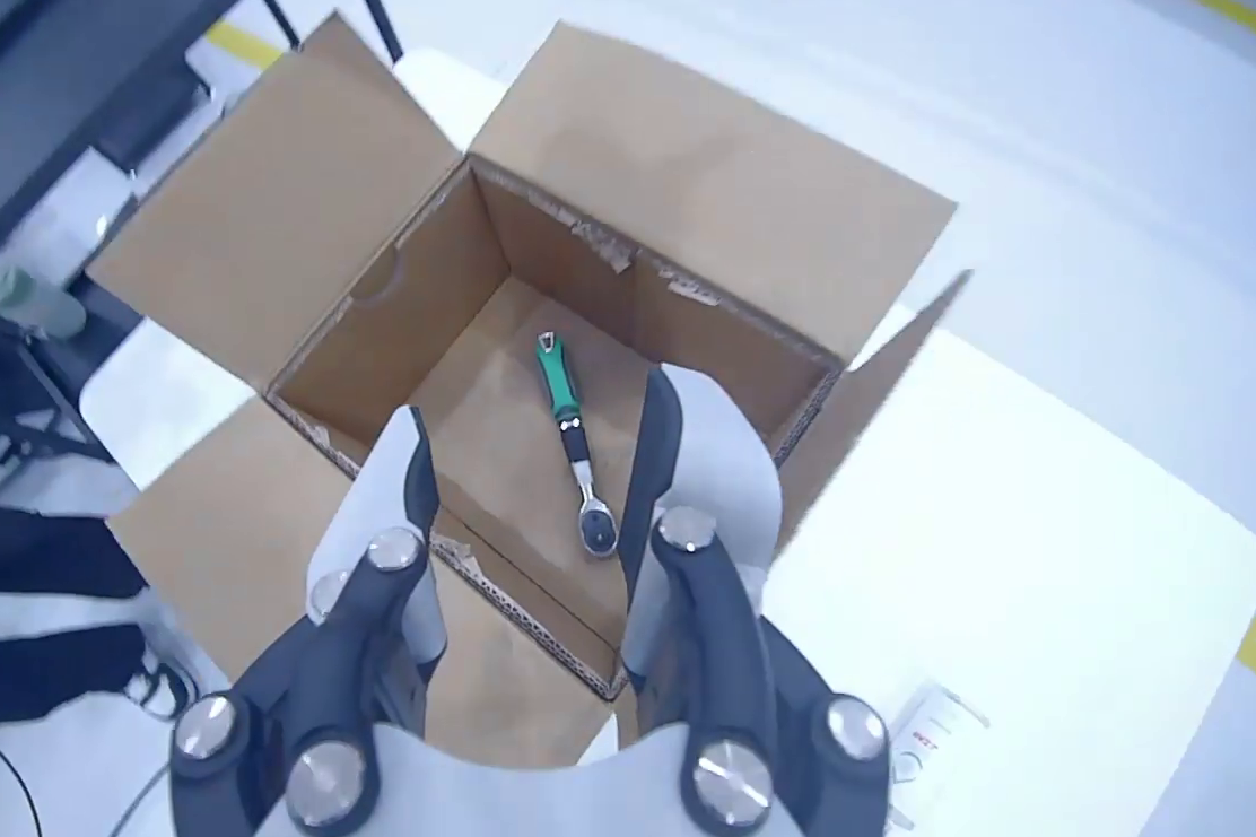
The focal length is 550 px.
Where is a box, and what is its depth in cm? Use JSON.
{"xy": [707, 163], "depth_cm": 36.2}
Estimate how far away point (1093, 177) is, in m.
1.267
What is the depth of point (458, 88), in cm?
67.6
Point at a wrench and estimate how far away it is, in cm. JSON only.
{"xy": [575, 436], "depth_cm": 46.4}
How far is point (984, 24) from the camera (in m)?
1.482
